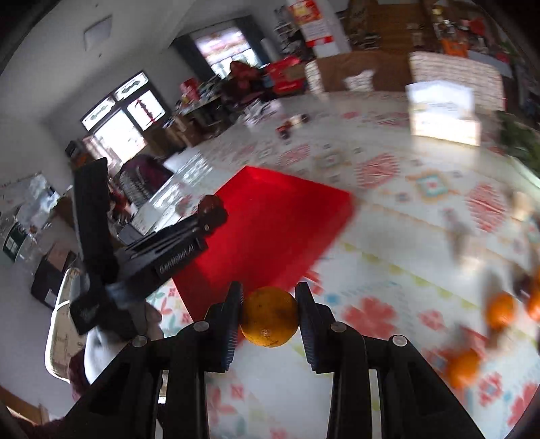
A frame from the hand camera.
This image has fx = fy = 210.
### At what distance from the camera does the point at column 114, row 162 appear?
about 12.0 feet

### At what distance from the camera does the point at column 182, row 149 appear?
about 13.8 feet

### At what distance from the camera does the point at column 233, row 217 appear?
about 1.2 feet

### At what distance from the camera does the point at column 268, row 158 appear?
about 1.5 feet

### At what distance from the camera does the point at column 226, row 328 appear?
about 0.3 feet

